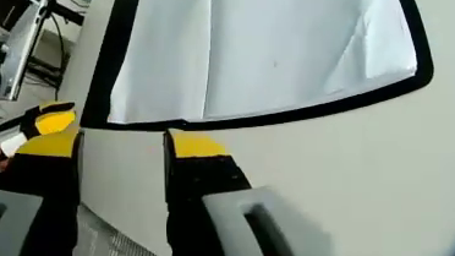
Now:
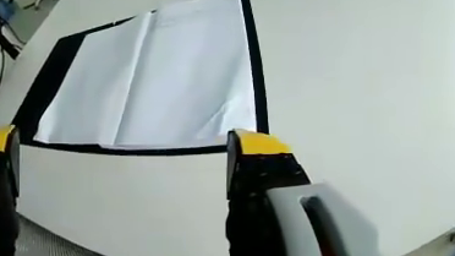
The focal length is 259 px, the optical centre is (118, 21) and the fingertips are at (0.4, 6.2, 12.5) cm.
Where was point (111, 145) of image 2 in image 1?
[201, 117]
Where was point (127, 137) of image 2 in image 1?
[220, 102]
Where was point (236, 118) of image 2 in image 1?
[388, 38]
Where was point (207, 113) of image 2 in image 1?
[337, 41]
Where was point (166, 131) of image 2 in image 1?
[277, 83]
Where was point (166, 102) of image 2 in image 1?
[269, 31]
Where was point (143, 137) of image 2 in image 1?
[243, 99]
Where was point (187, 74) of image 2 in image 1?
out of view
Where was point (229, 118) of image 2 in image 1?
[376, 42]
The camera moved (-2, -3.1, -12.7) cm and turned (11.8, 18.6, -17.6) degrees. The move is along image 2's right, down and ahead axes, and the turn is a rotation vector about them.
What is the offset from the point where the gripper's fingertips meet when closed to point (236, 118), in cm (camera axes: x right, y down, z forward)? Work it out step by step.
Same point in image 1: (388, 38)
Lens distortion: too large to triangulate
Estimated depth ≈ 25.9 cm
Right of the camera ≈ 13.5 cm
Down from the camera ≈ 11.0 cm
From the fingertips = (right, down, depth) - fingertips = (13.5, 11.0, 25.9) - (0.4, 6.2, 12.5) = (13.1, 4.8, 13.4) cm
Between the fingers? no
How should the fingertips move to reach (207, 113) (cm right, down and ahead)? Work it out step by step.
Same point in image 1: (337, 41)
Lens distortion: too large to triangulate
Estimated depth ≈ 28.9 cm
Right of the camera ≈ 10.9 cm
Down from the camera ≈ 11.2 cm
From the fingertips = (right, down, depth) - fingertips = (10.9, 11.2, 28.9) - (0.4, 6.2, 12.5) = (10.5, 5.0, 16.4) cm
Between the fingers? no
